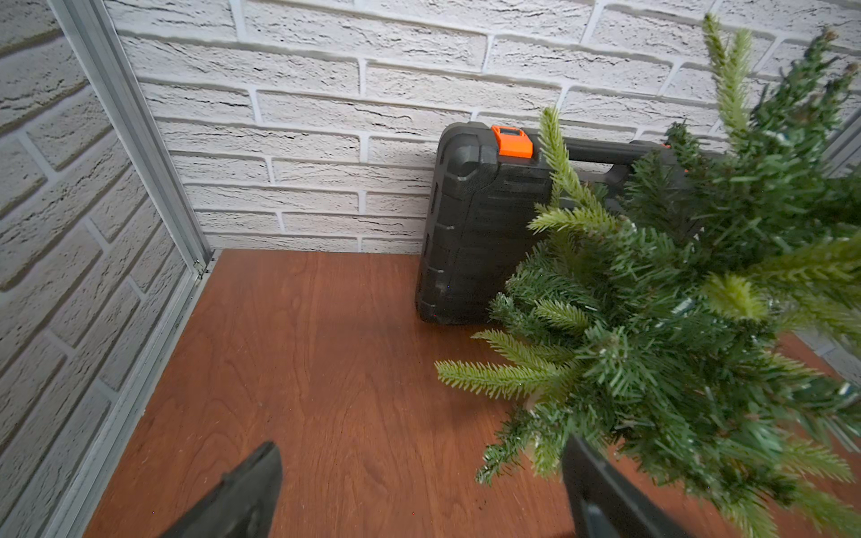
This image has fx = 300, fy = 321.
Lining up with the black case at pixel (489, 187) — what's the left/right and up/down move for the gripper, in centimetres? Format: JSON Positive means right and down.
Answer: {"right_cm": 7, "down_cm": -2}
The tree, left or right of the fingertips, and how much, in centimetres? Format: JSON Positive means right.
Answer: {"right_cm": 16}
What forward advance puts the fingertips level with the tree, in centimetres? Format: JSON
Answer: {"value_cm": 12}
What is the depth gap between the gripper fingertips and the black case at pixel (489, 187), along the approach direction only, in centimetres? Format: JSON
Answer: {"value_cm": 26}
